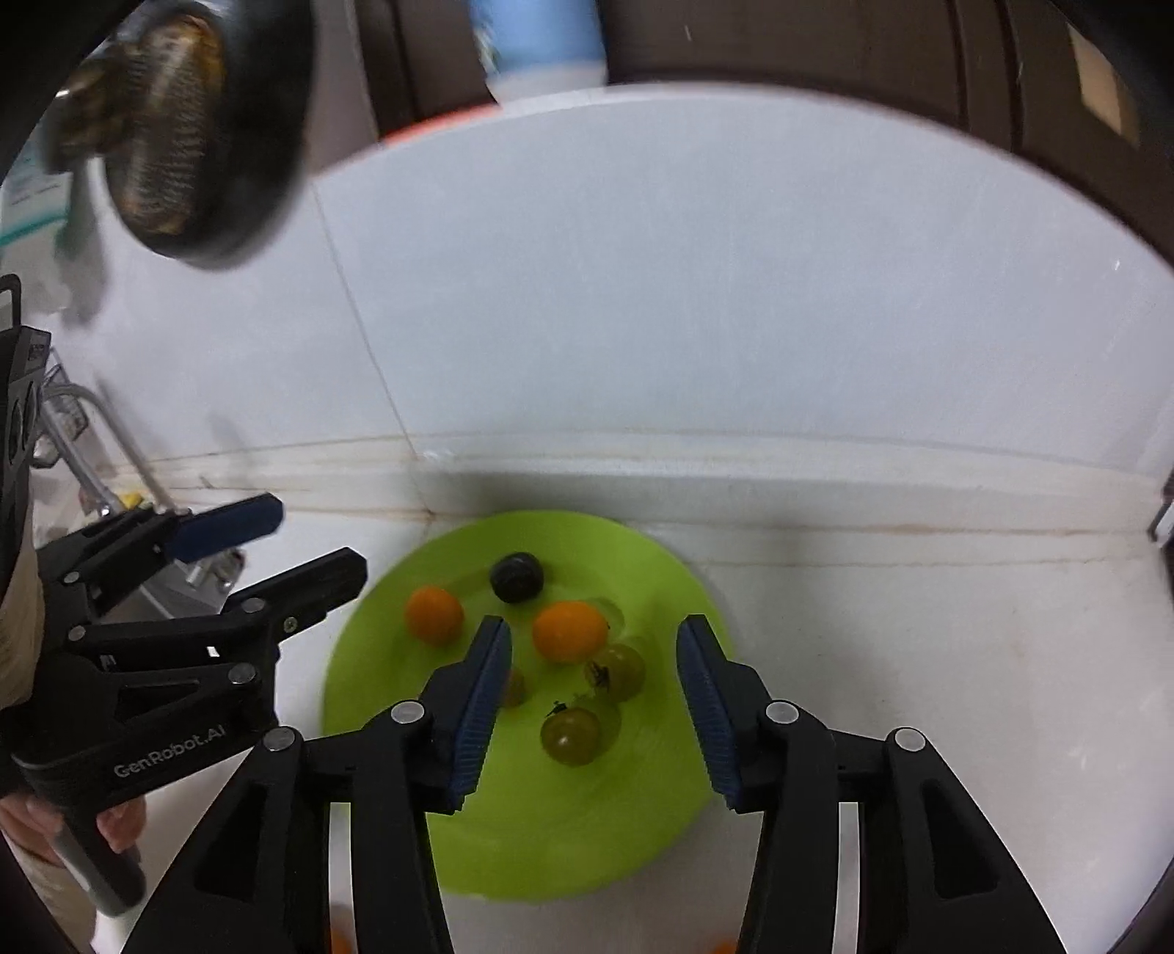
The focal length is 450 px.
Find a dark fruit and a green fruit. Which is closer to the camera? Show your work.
Dark fruit: pixel (515, 577), depth ≈ 23.8 cm
Green fruit: pixel (613, 671), depth ≈ 19.2 cm
Compare the depths: 19.2 < 23.8
Closer: green fruit
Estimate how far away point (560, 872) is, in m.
0.140
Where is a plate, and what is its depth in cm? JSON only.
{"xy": [544, 829], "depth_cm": 16.0}
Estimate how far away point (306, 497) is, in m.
0.334
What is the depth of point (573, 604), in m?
0.216
